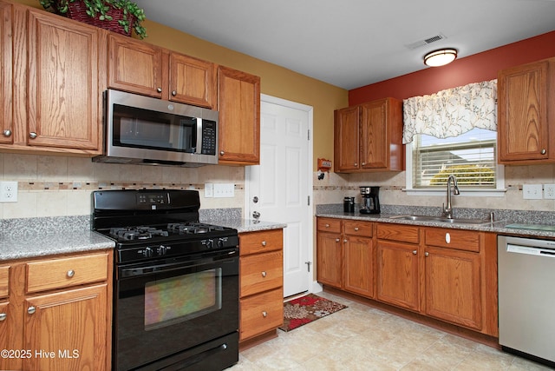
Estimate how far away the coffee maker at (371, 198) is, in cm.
373.6
